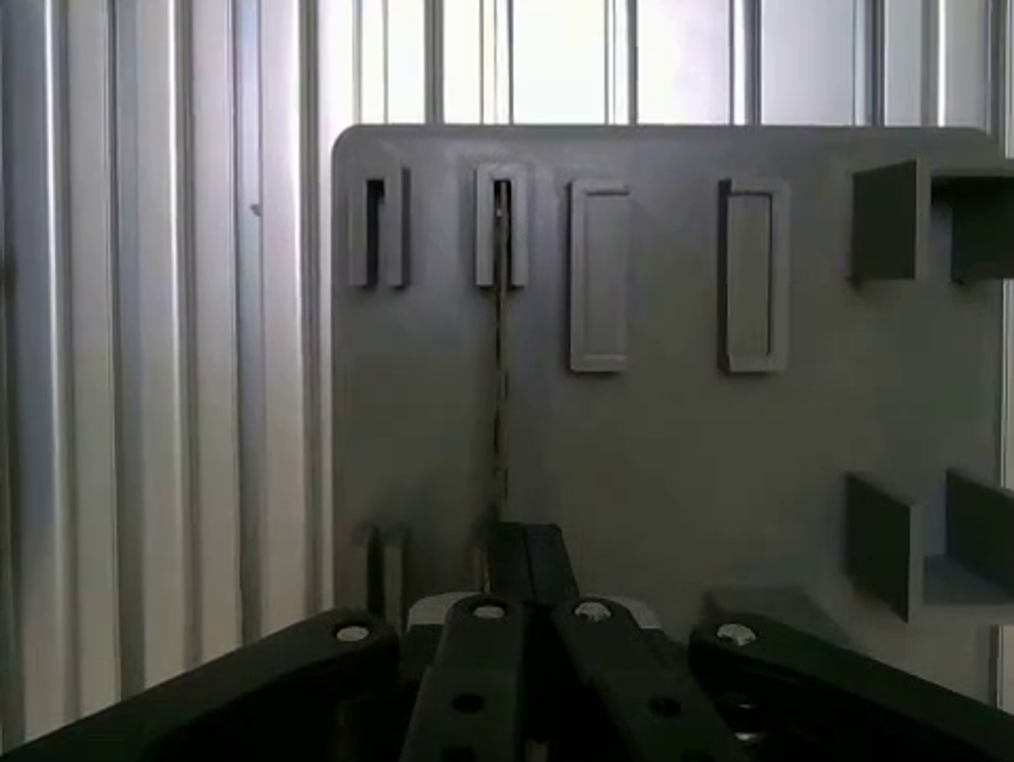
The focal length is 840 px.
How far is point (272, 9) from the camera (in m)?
0.267
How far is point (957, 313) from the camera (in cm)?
25.9
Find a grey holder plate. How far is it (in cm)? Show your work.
Location: (718, 385)
Opposite edges: (334, 392), (995, 412)
Size in the image = √((995 - 334)² + (412 - 392)²) = 661 px
Physical size ≈ 20.8 cm
Depth = focal length × physical size / size in the image = 840 × 20.8 / 661 = 26.4 cm
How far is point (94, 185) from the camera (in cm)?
26.9
